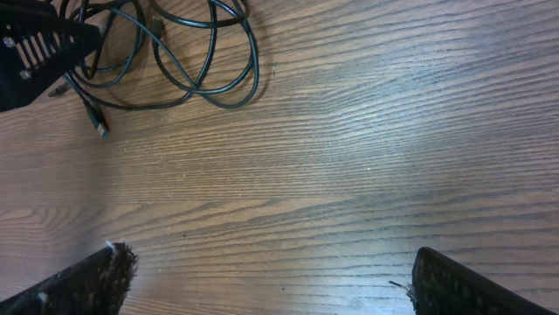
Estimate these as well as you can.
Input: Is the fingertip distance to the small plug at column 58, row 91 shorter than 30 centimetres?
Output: No
